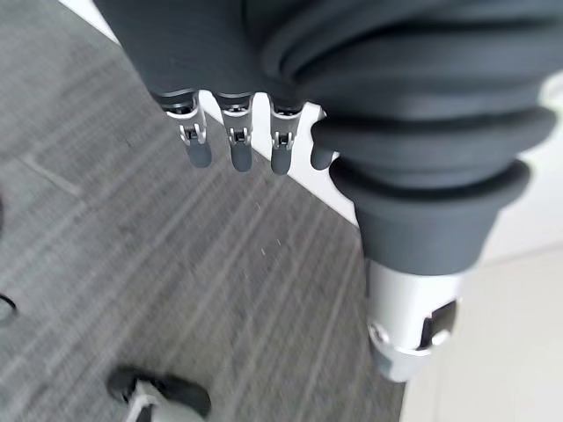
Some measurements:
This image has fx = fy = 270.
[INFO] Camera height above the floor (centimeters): 66
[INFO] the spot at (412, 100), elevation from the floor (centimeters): 63
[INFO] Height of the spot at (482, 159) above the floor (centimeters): 63
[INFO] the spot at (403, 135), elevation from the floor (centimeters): 63
